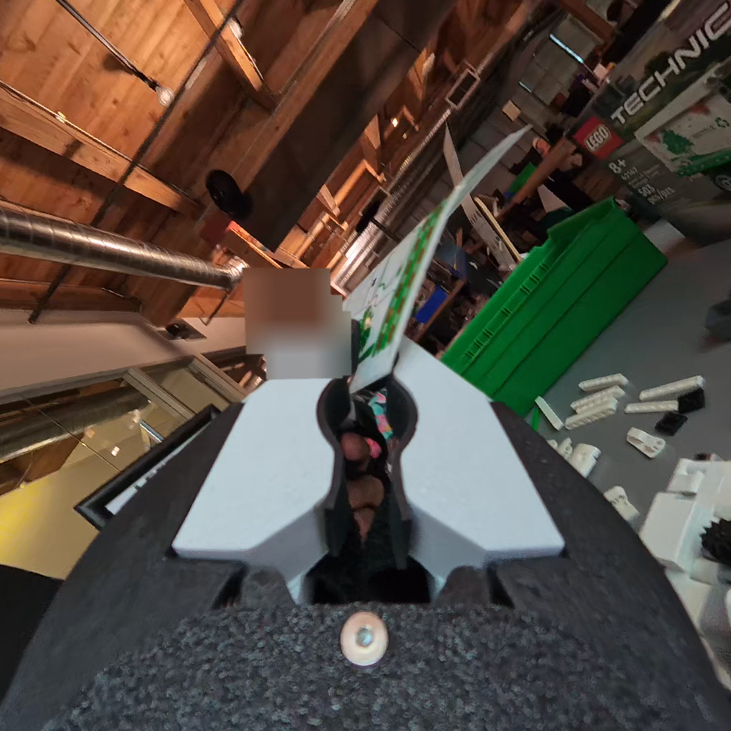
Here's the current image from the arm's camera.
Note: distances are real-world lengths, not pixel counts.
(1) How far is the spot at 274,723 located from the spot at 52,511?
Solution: 2.47 metres
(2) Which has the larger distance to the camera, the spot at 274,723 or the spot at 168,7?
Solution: The spot at 168,7
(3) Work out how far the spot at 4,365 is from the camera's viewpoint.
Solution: 2.41 metres
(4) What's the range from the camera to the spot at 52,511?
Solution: 1.91 metres
